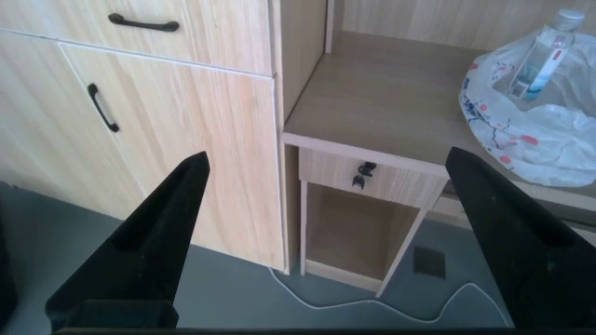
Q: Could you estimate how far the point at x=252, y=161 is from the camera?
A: 68.8 cm.
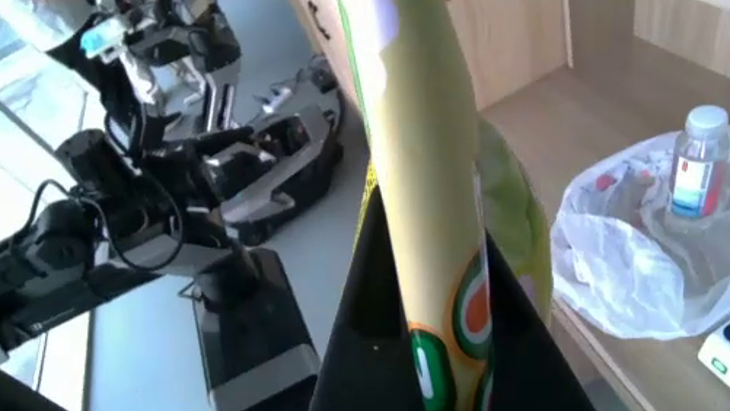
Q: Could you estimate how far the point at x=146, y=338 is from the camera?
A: 172.0 cm.
